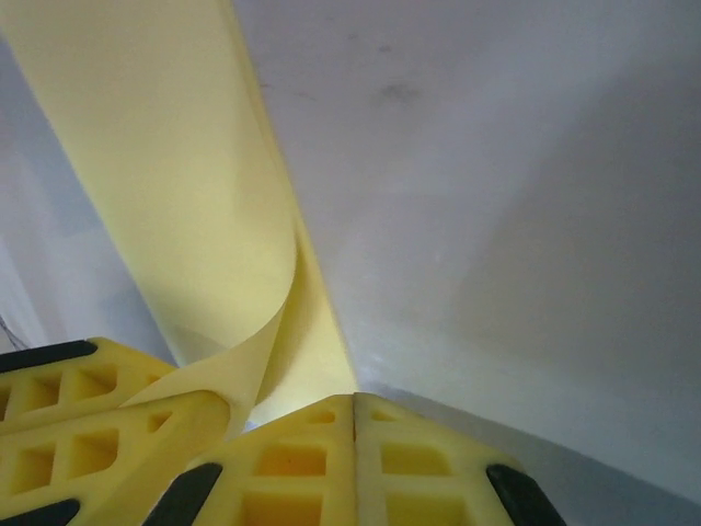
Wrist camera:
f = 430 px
> What distance separates point column 266, row 195 from the camera? Round it.
9 centimetres
> Report the point-to-point distance between point column 151, row 301 and point column 266, row 195. Round it.
10 centimetres
> So is point column 151, row 301 further from the camera than 7.9 centimetres, would you say?
yes
> I'd like to know which is nearer the camera: point column 138, row 290 or point column 299, row 119.
point column 299, row 119
> Please verify whether the lens is less than 30 centimetres from point column 59, row 115.
yes
